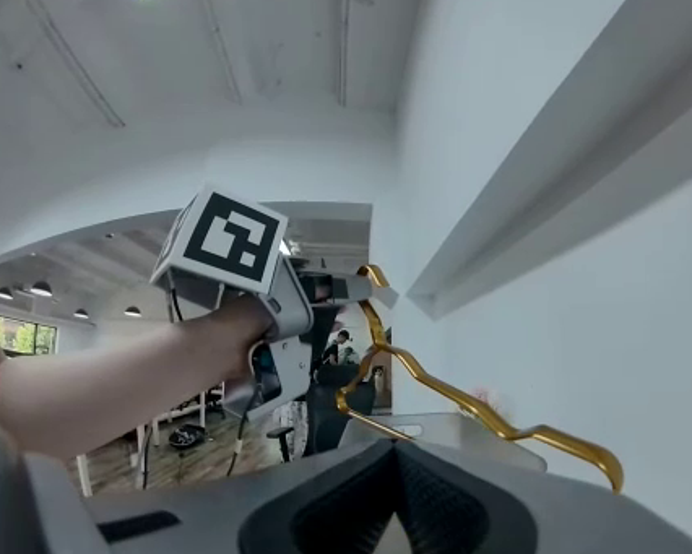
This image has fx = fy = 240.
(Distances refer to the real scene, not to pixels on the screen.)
How far is it from the point at <203, 173> over to the point at <327, 244>?
~7.0 feet
I'd like the distance from the camera to the point at <241, 324>.
~0.5 feet
Can you estimate how far the point at <354, 244> is from the point at <504, 343>?
~10.5 feet
Distance of the point at <504, 343> from the lens?
~1.8 feet
distance from camera to the point at <354, 244>?
~12.0 feet
Estimate depth: the point at <432, 328>.
~4.0 feet
